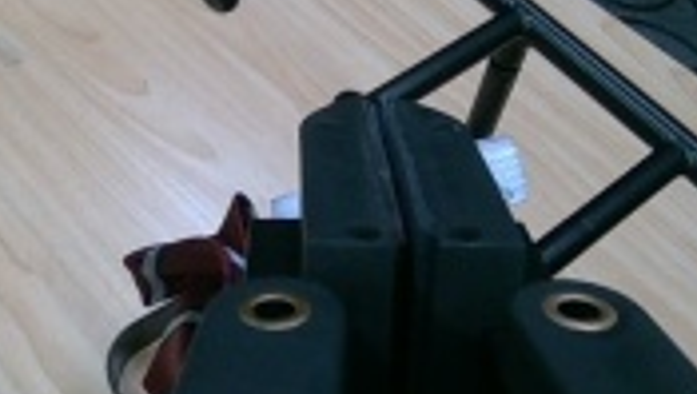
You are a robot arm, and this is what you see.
### Quick one: depth of point (543, 348) in m? No need to be exact. Reply in plain English.
Around 0.07 m.

### Give me the direct distance from point (81, 113) to point (436, 348). Answer in m. No need to be exact. Reply in plain English.
About 0.34 m, straight-line.

### Which is nearer to the camera, would you say: point (81, 113) or point (436, 348)? Reply in plain English.
The closer one is point (436, 348).

### How far from the camera would you say point (551, 97) is in m? No need to be exact. Reply in plain English.
About 0.44 m from the camera.

### Give me the depth of point (5, 145). Answer in m. No need to be exact. Reply in plain English.
0.38 m.

### Which sits closer to the camera, point (288, 324) or point (252, 41), in this frame? Reply in plain English.
The closer one is point (288, 324).

### If you measured straight from point (252, 41) to point (5, 145) with a ruler, what would you get in m? No need to be exact. Reply in plain English.
Just about 0.13 m.

### Point (288, 324) is how far from point (543, 348) in m? No need to be exact. Reply in plain English.
They're about 0.02 m apart.

